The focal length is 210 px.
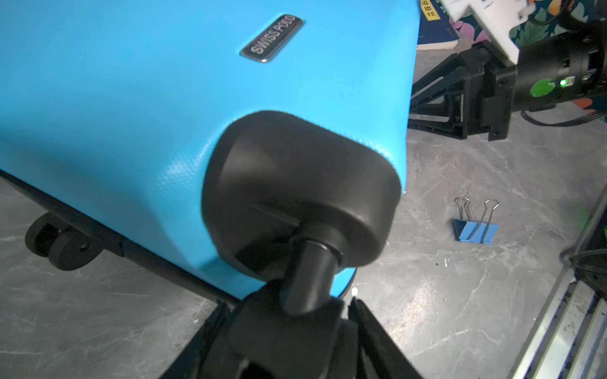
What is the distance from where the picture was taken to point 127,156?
0.072 metres

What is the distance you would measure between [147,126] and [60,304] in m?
0.356

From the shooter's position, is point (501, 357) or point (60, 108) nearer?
point (60, 108)

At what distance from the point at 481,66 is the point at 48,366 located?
555 mm

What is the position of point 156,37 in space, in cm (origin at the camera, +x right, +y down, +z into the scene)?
(-6.1, -6.6, 9.6)

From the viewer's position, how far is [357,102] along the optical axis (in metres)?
0.080

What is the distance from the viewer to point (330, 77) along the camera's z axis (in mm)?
87

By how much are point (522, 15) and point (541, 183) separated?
13.27 inches

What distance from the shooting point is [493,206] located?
357mm

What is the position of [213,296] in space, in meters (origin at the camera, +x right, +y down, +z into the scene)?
(-0.042, 0.053, 0.114)

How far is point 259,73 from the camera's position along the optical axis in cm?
8.7

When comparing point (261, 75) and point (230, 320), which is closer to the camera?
point (230, 320)

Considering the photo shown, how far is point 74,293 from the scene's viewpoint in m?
0.278

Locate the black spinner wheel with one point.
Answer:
(305, 285)

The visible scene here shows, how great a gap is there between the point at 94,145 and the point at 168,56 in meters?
0.046

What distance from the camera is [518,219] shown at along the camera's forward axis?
0.350m

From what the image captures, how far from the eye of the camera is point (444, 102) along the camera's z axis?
23.8 centimetres

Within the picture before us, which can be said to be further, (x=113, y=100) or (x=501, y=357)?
(x=501, y=357)
